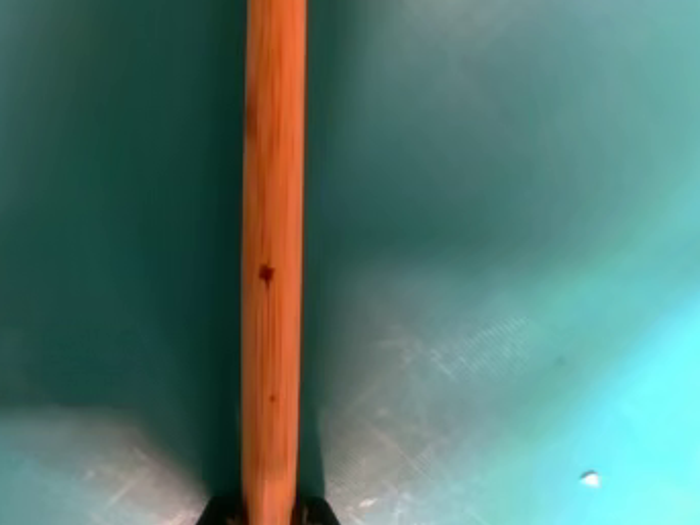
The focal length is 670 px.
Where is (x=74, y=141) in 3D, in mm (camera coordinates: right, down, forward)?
(-31, -14, 73)

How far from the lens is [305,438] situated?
90mm

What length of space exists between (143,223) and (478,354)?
0.152 feet

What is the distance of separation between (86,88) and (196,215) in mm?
19

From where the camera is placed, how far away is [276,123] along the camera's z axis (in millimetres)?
75

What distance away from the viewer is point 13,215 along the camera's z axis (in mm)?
74

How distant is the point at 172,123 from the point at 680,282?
0.067m

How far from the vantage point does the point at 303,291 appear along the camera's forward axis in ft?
0.272

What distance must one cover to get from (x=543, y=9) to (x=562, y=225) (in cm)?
2.5

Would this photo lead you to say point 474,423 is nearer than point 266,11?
No

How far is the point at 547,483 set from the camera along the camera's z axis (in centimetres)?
9.9

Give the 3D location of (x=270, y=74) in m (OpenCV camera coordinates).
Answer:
(-0.009, -0.020, 0.073)

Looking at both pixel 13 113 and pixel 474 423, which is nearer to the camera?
pixel 13 113

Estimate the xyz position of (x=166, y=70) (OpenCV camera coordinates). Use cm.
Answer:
(-2.0, -2.1, 7.2)

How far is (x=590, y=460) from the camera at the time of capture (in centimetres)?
9.8

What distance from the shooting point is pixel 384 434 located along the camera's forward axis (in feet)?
0.301

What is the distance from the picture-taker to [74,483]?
0.087 meters

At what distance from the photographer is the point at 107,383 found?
83 millimetres

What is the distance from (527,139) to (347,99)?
22mm

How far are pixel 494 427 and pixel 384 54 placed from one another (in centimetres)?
5.2
